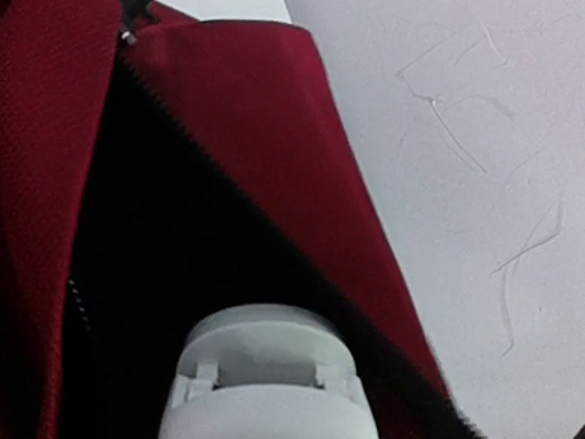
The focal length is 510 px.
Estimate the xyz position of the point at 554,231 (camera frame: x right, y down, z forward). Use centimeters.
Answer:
(28.9, 1.4, 51.8)

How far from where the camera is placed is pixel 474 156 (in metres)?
0.519

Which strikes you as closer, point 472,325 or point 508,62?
point 508,62

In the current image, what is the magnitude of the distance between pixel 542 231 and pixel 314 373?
520 millimetres

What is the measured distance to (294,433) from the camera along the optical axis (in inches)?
2.40

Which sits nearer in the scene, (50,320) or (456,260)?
(50,320)

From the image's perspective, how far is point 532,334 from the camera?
1.875 ft

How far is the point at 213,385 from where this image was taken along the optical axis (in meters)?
0.072

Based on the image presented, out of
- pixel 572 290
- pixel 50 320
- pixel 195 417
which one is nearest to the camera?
pixel 195 417

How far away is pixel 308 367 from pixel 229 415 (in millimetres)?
20

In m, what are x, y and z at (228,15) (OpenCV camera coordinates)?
(-0.051, -0.165, 0.392)

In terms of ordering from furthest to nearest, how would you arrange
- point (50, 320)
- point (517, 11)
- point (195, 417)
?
point (517, 11), point (50, 320), point (195, 417)

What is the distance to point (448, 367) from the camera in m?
0.630

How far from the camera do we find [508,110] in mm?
488

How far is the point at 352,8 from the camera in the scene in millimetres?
498

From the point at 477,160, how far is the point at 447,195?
0.052 metres

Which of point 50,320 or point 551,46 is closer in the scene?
point 50,320

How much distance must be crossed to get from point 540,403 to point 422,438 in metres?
0.634

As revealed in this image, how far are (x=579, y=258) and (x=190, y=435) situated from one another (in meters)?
0.569

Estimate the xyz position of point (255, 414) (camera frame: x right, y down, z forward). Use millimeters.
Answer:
(-4, 24, 61)

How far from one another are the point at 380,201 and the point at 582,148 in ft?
0.762

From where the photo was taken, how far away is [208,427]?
60 millimetres

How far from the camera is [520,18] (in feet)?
1.470
